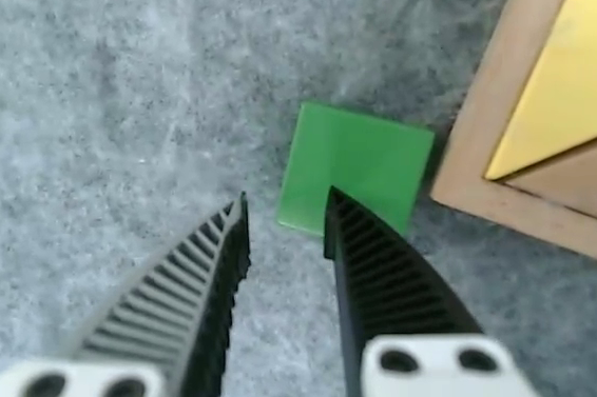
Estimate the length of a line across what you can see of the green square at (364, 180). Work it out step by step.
True size ≈ 3.5 cm
Edge pixels: (288, 162), (415, 192)
Size in the image = √((415 - 288)² + (192 - 162)²) = 130 px
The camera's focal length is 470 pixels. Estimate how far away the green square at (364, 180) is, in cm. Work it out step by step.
Depth = focal length · true size / size in the image = 470 · 3.5 / 130 = 12.7 cm
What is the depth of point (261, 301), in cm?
14.6
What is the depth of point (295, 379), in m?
0.149
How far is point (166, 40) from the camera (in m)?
0.136
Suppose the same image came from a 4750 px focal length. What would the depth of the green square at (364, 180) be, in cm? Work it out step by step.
Depth = focal length · true size / size in the image = 4750 · 3.5 / 130 = 127.9 cm
